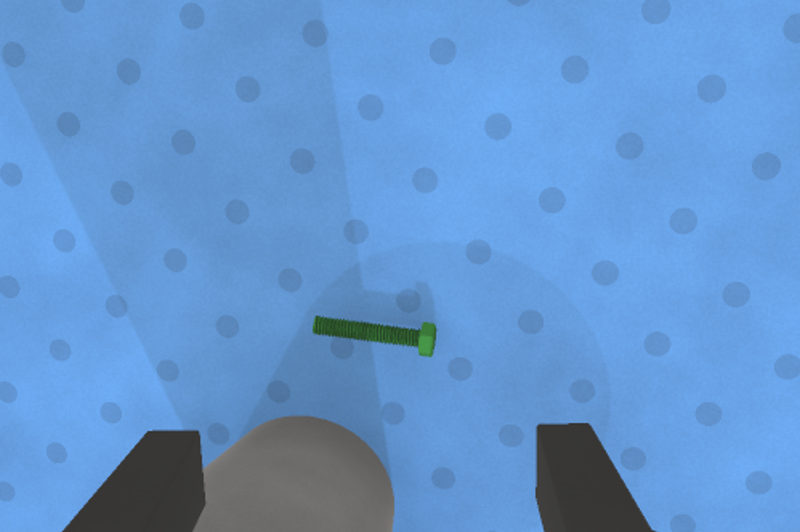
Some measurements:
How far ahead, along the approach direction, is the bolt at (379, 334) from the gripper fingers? 0.134 m
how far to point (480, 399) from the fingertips 0.146 m
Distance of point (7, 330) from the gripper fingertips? 0.207 m
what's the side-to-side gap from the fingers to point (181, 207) 0.066 m left
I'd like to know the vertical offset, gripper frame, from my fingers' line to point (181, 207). 0.013 m up
